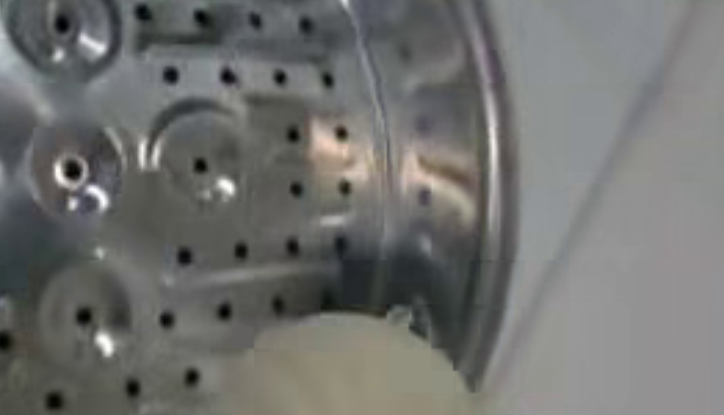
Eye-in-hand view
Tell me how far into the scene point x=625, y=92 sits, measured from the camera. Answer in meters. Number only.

0.750

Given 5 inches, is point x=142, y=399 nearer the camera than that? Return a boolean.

False

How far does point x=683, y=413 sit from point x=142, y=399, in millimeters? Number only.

344

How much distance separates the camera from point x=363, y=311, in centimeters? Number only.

37.4

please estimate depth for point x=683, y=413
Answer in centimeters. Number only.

53.8

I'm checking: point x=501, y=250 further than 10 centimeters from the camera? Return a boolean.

True

